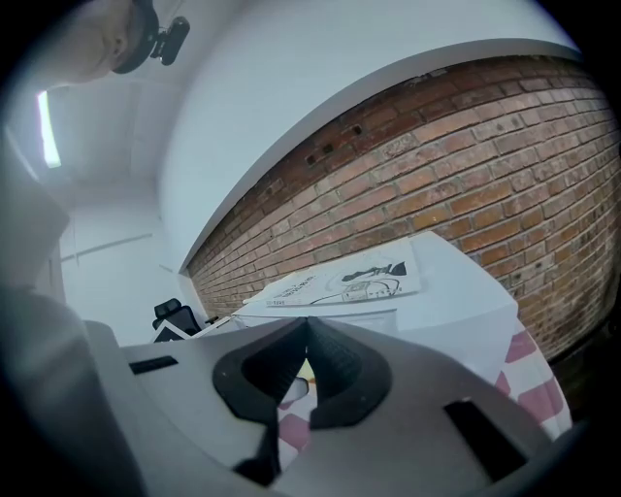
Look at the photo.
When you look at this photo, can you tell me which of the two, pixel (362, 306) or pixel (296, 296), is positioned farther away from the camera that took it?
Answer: Pixel (296, 296).
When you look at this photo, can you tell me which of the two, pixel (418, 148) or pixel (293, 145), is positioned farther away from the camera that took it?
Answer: Pixel (293, 145).
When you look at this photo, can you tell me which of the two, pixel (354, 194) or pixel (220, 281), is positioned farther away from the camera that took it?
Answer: Pixel (220, 281).
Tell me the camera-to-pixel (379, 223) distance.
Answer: 0.440 m.
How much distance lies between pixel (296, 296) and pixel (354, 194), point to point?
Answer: 0.380 m.
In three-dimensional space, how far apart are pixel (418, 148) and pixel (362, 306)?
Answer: 0.473 m.
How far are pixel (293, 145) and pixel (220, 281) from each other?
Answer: 1.212 m.
